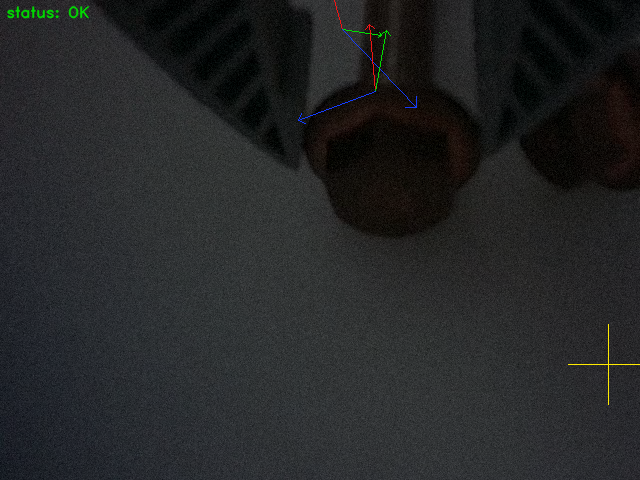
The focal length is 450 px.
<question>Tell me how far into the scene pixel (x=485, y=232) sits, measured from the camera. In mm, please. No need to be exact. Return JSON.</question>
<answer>{"value_mm": 145}</answer>
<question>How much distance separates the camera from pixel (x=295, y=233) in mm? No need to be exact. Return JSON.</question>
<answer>{"value_mm": 144}</answer>
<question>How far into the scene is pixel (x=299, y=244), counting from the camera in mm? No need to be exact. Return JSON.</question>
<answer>{"value_mm": 146}</answer>
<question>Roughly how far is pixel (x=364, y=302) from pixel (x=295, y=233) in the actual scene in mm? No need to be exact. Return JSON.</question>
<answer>{"value_mm": 39}</answer>
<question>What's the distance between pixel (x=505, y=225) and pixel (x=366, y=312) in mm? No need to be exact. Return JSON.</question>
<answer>{"value_mm": 56}</answer>
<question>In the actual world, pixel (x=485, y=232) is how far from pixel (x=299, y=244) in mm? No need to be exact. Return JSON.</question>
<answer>{"value_mm": 60}</answer>
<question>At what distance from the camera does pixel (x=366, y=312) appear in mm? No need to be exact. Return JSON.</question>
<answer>{"value_mm": 165}</answer>
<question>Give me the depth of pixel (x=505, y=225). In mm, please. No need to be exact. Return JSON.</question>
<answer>{"value_mm": 144}</answer>
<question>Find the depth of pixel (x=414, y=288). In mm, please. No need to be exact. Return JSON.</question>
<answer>{"value_mm": 159}</answer>
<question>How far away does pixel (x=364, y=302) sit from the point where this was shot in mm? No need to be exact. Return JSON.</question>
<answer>{"value_mm": 162}</answer>
